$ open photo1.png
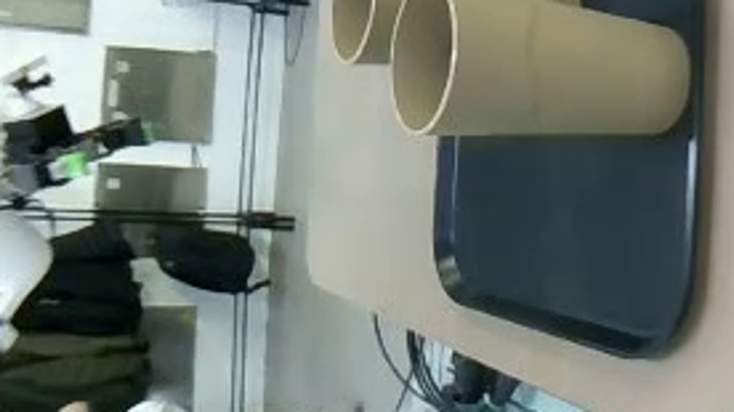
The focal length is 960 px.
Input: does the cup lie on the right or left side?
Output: right
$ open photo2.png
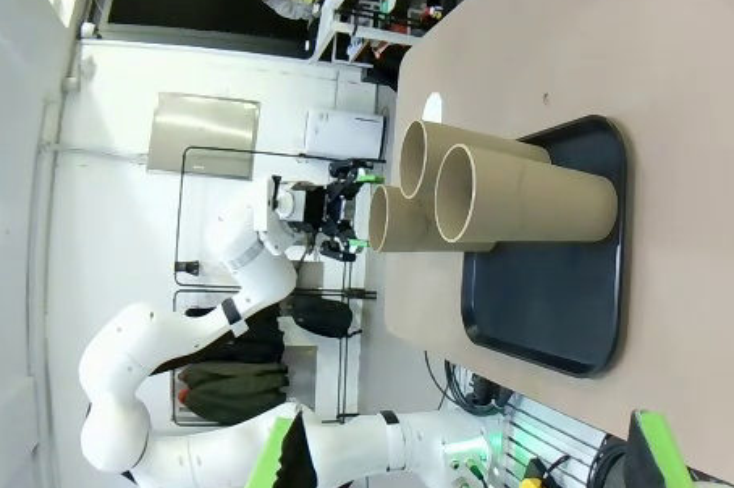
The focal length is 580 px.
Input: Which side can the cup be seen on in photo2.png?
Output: right
